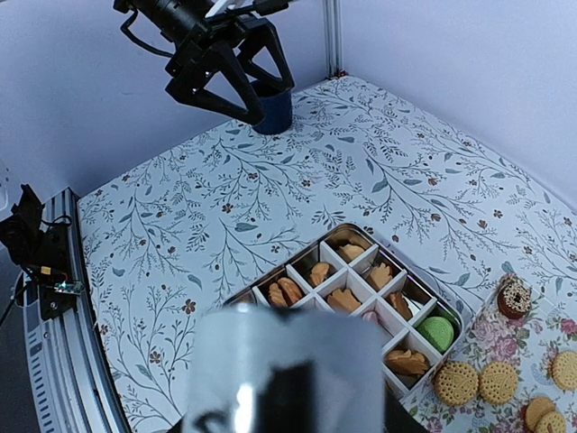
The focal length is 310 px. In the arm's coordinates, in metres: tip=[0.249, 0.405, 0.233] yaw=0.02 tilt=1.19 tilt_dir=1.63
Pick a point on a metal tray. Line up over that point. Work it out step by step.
Metal tray: pixel (399, 334)
Where the gripper would land: (316, 420)
Gap right in the picture ≈ 0.082 m
Gap up in the picture ≈ 0.068 m
Picture right, in the arm's axes = (cos(yaw), sin(yaw)) = (cos(0.02), sin(0.02)) = (1.000, 0.020)
Picture up, in the arm's axes = (-sin(yaw), cos(yaw)) = (-0.020, 1.000)
Move = gap right * picture right + gap up * picture up = 0.082 * (1.000, 0.020) + 0.068 * (-0.020, 1.000) = (0.081, 0.070) m
New position = tip + move = (0.249, 0.405) + (0.081, 0.070) = (0.330, 0.475) m
Length of the move = sqrt(0.081^2 + 0.070^2) = 0.107 m
Already lined up (within 0.02 m)? 0.107 >= 0.02, so no
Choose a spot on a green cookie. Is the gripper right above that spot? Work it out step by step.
Green cookie: pixel (435, 329)
Where the gripper would land: (316, 420)
Gap right in the picture ≈ 0.127 m
Gap up in the picture ≈ 0.073 m
Picture right, in the arm's axes = (cos(yaw), sin(yaw)) = (cos(0.02), sin(0.02)) = (1.000, 0.020)
Picture up, in the arm's axes = (-sin(yaw), cos(yaw)) = (-0.020, 1.000)
Move = gap right * picture right + gap up * picture up = 0.127 * (1.000, 0.020) + 0.073 * (-0.020, 1.000) = (0.126, 0.076) m
New position = tip + move = (0.249, 0.405) + (0.126, 0.076) = (0.375, 0.481) m
Length of the move = sqrt(0.126^2 + 0.076^2) = 0.147 m
Lined up (within 0.02 m)? 0.147 >= 0.02, so no
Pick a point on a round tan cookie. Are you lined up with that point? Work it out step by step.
Round tan cookie: pixel (499, 381)
Where the gripper would land: (316, 420)
Gap right in the picture ≈ 0.194 m
Gap up in the picture ≈ 0.005 m
Picture right, in the arm's axes = (cos(yaw), sin(yaw)) = (cos(0.02), sin(0.02)) = (1.000, 0.020)
Picture up, in the arm's axes = (-sin(yaw), cos(yaw)) = (-0.020, 1.000)
Move = gap right * picture right + gap up * picture up = 0.194 * (1.000, 0.020) + 0.005 * (-0.020, 1.000) = (0.194, 0.009) m
New position = tip + move = (0.249, 0.405) + (0.194, 0.009) = (0.443, 0.414) m
Length of the move = sqrt(0.194^2 + 0.009^2) = 0.194 m
Lined up (within 0.02 m)? 0.194 >= 0.02, so no
